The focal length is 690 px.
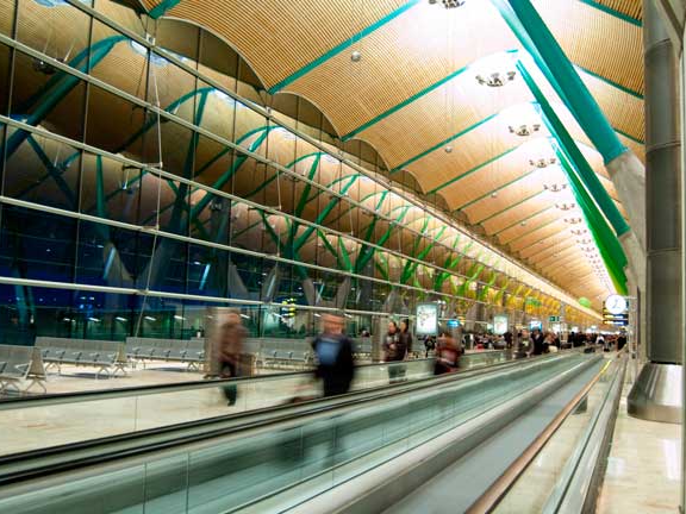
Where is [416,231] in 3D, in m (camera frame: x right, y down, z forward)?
(3.93, -1.37, 37.06)

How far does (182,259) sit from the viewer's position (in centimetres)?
1936

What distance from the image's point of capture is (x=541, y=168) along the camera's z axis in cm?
4766

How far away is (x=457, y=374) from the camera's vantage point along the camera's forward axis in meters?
12.8

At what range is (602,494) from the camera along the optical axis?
7.21 m

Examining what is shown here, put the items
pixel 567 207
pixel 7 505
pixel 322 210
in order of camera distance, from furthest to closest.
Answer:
pixel 567 207 → pixel 322 210 → pixel 7 505

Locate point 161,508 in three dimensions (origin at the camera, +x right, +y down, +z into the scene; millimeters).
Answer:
(-1172, 1625, 4441)

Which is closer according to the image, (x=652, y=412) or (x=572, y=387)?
(x=652, y=412)

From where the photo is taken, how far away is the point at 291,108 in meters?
26.0

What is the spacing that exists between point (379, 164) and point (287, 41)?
10815mm

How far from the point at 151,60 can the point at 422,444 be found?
13.7 m

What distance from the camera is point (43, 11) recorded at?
614 inches

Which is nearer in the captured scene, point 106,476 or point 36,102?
point 106,476

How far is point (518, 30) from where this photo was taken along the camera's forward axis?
24.2 metres

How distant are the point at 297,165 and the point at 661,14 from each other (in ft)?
72.4

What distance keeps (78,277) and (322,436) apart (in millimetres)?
10866

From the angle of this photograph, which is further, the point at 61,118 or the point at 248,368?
the point at 61,118

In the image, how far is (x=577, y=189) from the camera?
45921 millimetres

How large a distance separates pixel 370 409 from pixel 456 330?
3314 centimetres

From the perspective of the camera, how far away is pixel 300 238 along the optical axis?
2535 centimetres

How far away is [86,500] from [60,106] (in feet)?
46.2

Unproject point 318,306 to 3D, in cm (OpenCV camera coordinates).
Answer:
(-93, 189, 2632)

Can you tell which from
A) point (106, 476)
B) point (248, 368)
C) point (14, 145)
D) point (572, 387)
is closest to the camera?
point (106, 476)
